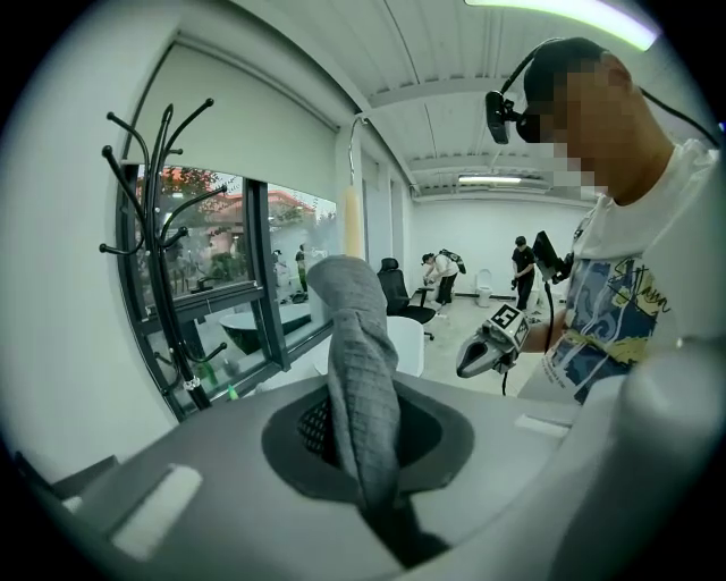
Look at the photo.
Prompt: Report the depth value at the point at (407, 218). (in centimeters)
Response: approximately 334.5 cm

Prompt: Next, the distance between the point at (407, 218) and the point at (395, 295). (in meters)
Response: approximately 1.936 m

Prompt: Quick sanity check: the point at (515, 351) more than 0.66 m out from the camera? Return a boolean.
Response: false

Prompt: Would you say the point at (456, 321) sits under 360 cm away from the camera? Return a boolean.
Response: true

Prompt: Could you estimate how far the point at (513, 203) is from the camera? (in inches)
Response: approximately 117.2 in

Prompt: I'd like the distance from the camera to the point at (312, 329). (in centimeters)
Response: approximately 170.7 cm

